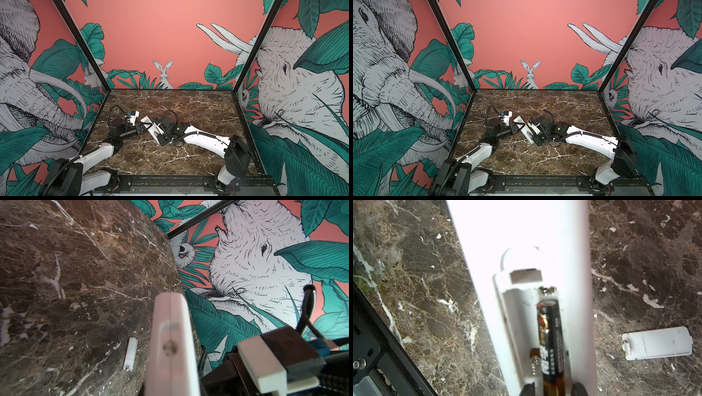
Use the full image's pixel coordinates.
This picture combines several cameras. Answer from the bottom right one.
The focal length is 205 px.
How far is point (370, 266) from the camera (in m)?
0.28
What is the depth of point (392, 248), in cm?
27.4
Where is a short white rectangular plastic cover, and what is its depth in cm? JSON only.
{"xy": [657, 343], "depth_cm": 20.0}
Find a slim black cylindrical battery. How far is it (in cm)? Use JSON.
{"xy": [550, 341], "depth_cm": 8.6}
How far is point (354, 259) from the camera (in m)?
0.29
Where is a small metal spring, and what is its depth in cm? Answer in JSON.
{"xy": [534, 360], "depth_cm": 9.8}
